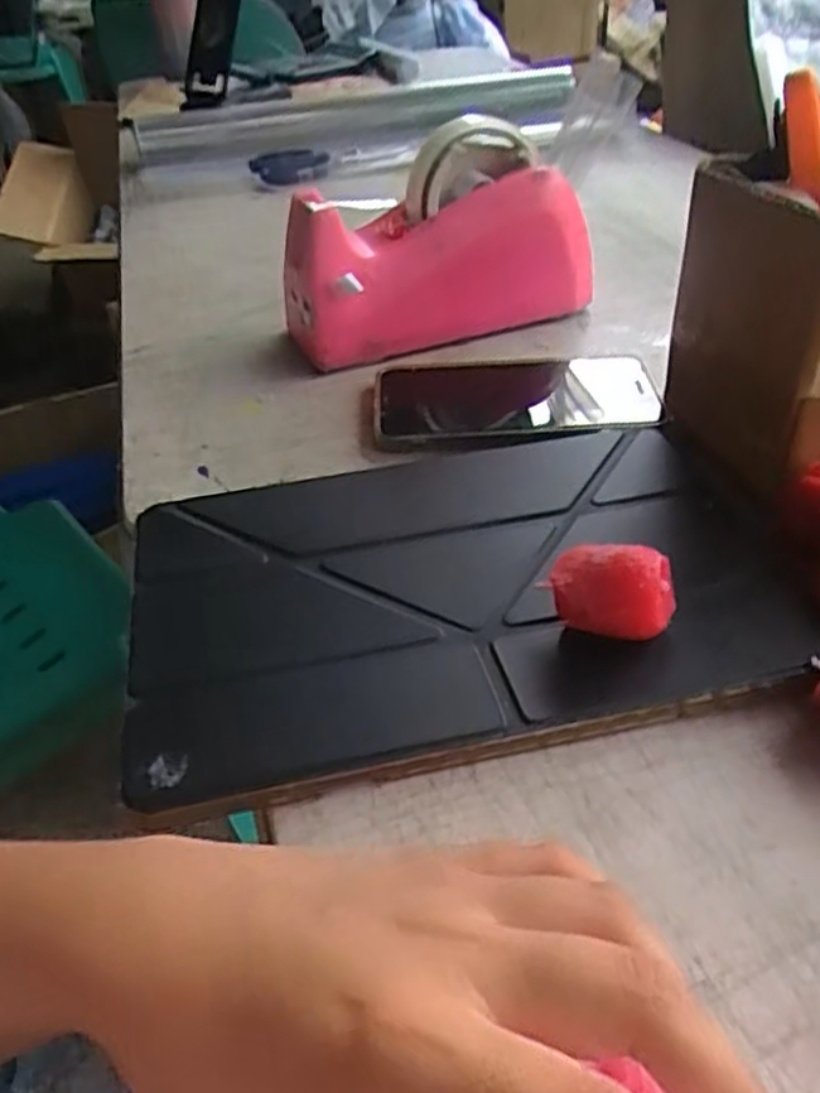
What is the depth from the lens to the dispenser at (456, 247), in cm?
54.5
